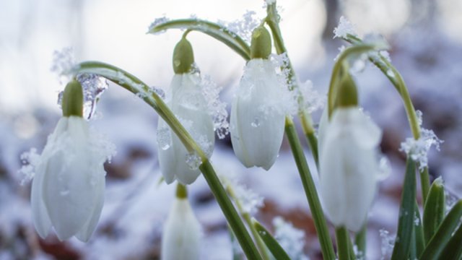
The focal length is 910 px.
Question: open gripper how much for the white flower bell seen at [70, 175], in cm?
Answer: ~1.1 cm

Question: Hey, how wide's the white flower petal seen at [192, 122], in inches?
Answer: ~0.4 in

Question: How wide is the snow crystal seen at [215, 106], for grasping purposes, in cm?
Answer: ~0.3 cm

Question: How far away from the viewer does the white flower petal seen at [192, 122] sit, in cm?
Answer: ~15.7 cm

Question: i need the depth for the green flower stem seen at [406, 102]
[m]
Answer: ~0.159 m

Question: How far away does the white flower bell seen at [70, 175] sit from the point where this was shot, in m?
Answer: ~0.144 m

